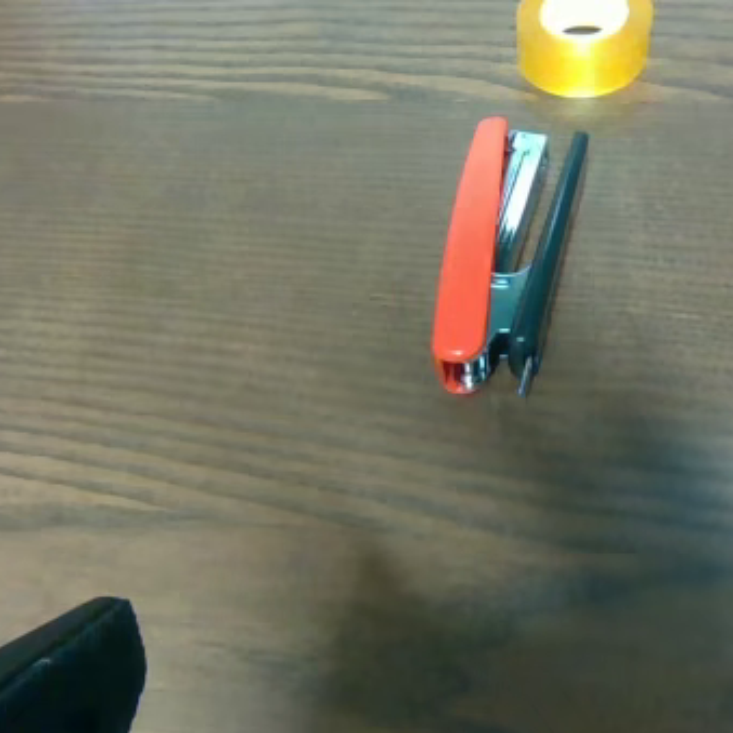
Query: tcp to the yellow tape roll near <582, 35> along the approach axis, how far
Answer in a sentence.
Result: Along the tool axis, the yellow tape roll near <582, 35> sits beyond the tool tip by 21.7cm.
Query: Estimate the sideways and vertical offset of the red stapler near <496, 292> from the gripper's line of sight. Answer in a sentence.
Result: The in-plane displacement between the gripper axis and the red stapler near <496, 292> amounts to 1.1cm to the right and 0.7cm up.
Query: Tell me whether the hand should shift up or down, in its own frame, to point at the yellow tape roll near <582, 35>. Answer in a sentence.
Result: For pointing at the yellow tape roll near <582, 35>, the required vertical shift in the end effector's frame is up.
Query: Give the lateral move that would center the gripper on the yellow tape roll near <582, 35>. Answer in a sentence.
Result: I need to move sideways to line up with the yellow tape roll near <582, 35>, and the move is 4.5cm to the right.
